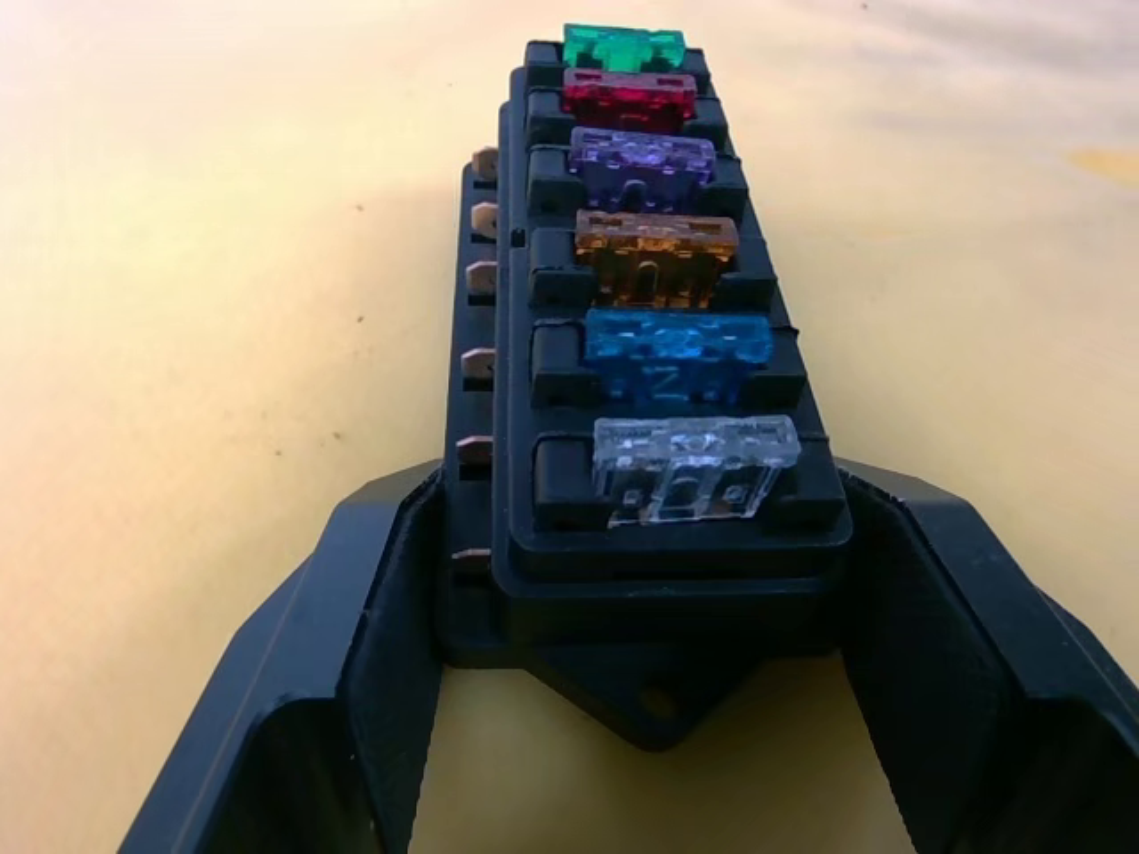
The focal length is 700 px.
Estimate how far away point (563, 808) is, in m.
0.08
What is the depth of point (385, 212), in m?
0.14
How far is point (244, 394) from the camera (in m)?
0.11
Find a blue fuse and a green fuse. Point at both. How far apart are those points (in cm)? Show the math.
Blue fuse: pixel (646, 354), depth ≈ 8.0 cm
Green fuse: pixel (614, 48), depth ≈ 12.6 cm
Difference in the image plane ≈ 6.0 cm
Depth difference = 12.6 − 8.0 = 4.6 cm
Straight-line distance = √(difference in the image plane² + depth difference²) = √(6.0² + 4.6²) = 7.6 cm
